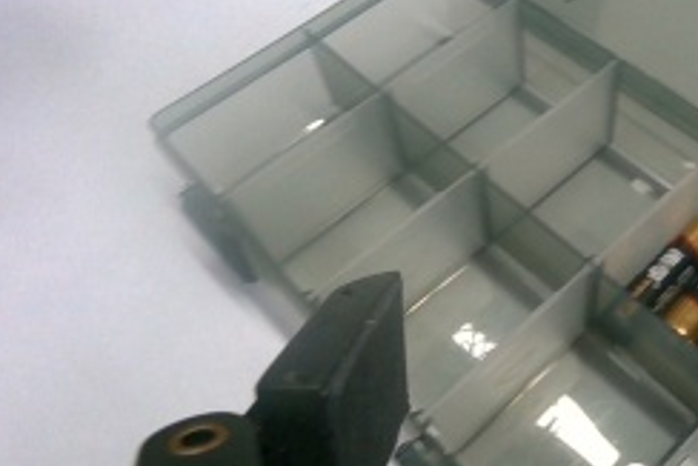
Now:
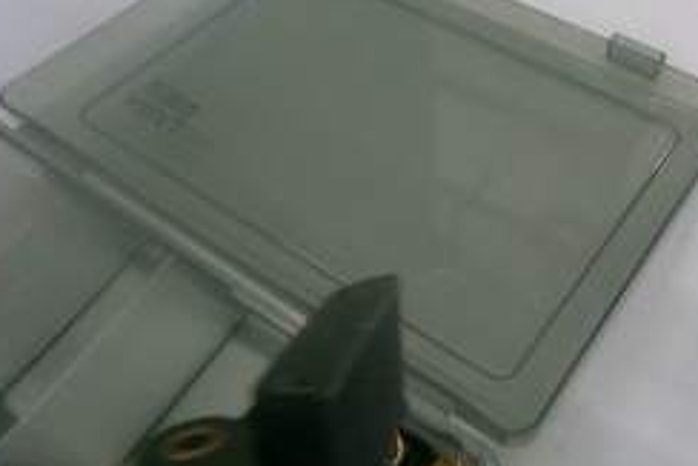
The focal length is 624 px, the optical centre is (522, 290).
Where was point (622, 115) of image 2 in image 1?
out of view
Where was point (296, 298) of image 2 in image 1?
[654, 135]
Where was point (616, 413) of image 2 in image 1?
out of view
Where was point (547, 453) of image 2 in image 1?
out of view
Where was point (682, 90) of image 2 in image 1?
out of view
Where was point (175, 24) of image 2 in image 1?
out of view
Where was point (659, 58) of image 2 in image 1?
out of view
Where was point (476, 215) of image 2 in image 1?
out of view
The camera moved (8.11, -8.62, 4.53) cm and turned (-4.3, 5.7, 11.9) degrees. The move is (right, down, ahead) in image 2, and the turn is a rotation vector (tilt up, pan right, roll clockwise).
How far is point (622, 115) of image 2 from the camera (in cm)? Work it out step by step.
In image 1: out of view, so can't triangulate
Depth: about 20.9 cm
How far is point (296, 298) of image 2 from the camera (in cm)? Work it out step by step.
In image 1: (654, 135)
Lens distortion: small
Without the rotation = (654, 135) rotated by (4.3, -5.7, -11.9) degrees = (553, 69)
Disparity in x = 553 - 296 = 257 px
Pixels from centre = 553 - 522 = 31 px
Depth = (focal length * move right - pixels from centre * move ahead) / disparity = (624 * 8.11 - 31 * 4.53) / 257 = (5060.64 - 140.43) / 257 = 4920.21 / 257 = 19.1 cm
